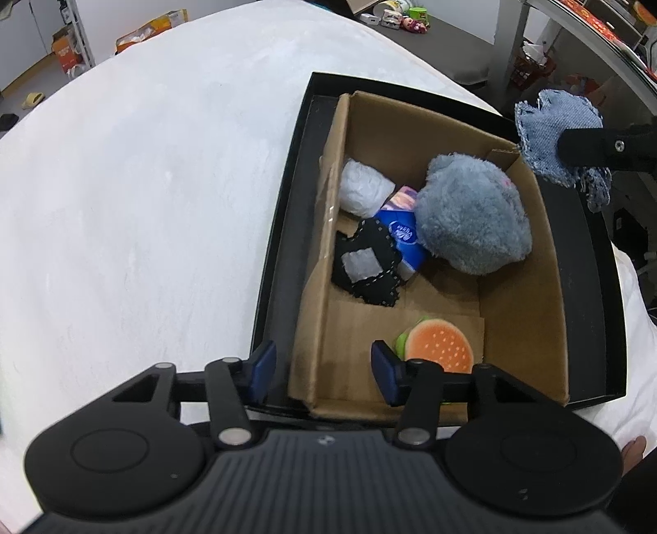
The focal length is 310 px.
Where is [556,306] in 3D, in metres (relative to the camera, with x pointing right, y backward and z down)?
(0.145, -0.149, 0.020)

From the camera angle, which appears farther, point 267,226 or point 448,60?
point 448,60

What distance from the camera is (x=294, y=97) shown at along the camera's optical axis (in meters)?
0.321

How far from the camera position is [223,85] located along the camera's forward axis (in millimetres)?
325

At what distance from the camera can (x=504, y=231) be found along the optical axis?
160mm

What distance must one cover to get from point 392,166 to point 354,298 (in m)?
0.113

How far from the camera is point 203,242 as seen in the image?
23.6cm

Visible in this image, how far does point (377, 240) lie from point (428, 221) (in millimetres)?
37

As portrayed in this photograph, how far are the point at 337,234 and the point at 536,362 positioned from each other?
165mm

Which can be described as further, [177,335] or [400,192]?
[400,192]

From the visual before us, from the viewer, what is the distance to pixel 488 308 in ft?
0.737

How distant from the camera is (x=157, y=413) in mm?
61

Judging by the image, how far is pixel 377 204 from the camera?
0.229 metres

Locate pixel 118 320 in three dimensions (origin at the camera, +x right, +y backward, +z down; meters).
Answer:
(-0.165, -0.202, 0.037)

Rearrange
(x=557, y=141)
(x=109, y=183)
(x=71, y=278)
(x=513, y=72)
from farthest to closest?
(x=513, y=72) → (x=109, y=183) → (x=71, y=278) → (x=557, y=141)

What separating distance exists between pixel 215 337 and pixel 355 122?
0.187 metres

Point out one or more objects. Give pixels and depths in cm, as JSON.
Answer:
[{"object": "burger toy", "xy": [439, 345], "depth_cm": 18.2}, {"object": "blue tissue pack", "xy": [405, 240], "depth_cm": 21.6}, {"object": "black tray", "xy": [288, 230], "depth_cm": 24.7}, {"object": "cardboard box", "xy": [530, 287], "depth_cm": 17.7}, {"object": "white bed", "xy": [144, 205], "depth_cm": 24.5}, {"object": "grey plush", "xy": [472, 217], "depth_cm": 16.7}]

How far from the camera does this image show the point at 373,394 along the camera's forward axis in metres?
0.200
